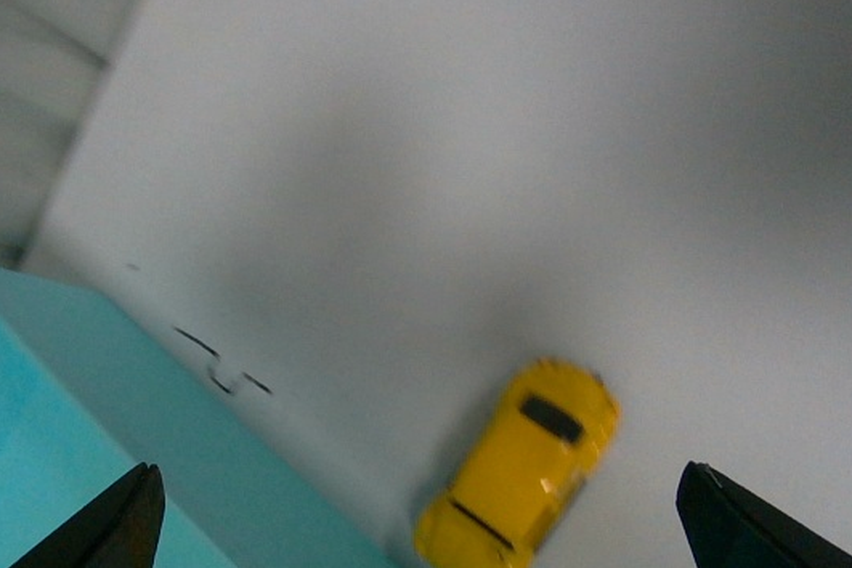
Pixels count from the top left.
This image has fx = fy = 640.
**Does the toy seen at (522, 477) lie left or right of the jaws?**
right

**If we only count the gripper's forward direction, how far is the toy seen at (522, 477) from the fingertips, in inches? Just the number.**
4.0

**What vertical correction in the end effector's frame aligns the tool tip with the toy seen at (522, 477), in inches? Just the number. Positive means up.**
-3.8

